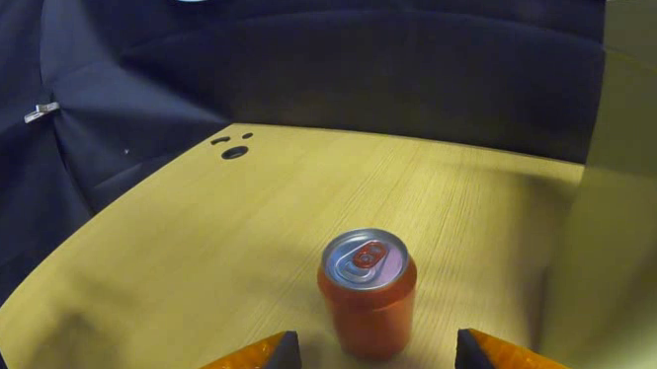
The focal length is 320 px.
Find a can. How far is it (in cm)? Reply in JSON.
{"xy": [366, 277], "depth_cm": 17.0}
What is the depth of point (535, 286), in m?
0.276
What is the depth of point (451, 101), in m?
0.454
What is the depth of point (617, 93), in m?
0.140
